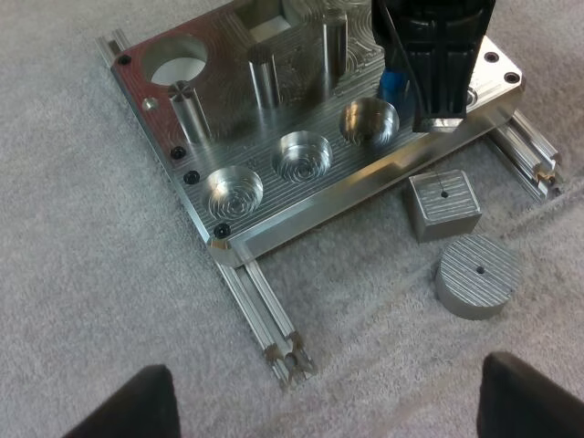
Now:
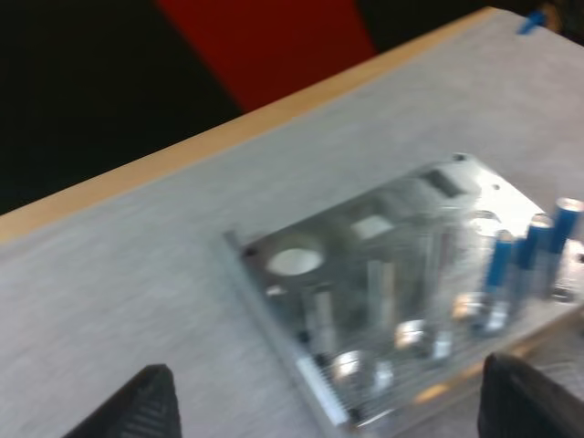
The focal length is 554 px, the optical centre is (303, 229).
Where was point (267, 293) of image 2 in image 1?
[144, 107]
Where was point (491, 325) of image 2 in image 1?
[380, 134]
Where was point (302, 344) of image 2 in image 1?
[174, 161]
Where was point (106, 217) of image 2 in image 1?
out of view
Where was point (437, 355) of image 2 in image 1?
[321, 169]
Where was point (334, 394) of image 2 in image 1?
[203, 211]
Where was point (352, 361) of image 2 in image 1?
[231, 178]
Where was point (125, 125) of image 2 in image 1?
out of view
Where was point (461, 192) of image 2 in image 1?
out of view
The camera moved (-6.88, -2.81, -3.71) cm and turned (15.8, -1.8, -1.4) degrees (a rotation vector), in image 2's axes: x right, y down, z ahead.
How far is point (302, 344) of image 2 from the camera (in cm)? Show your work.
In image 1: (174, 161)
Lens distortion: small
With the camera's turn undone = (174, 161) rotated by (-15.8, 1.8, 1.4) degrees = (192, 312)
Shift in x = 192 - 302 = -110 px
Pixels from centre = 192 - 303 = -111 px
Depth = (focal length × move right - pixels from centre × move ahead) / shift = (554 × (-6.88) - (-111) × (-3.71)) / (-110) = (-3811.52 - 411.81) / (-110) = -4223.33 / (-110) = 38.4 cm
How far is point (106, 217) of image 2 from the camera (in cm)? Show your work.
In image 1: out of view, so can't triangulate
Estimated depth ≈ 56.3 cm
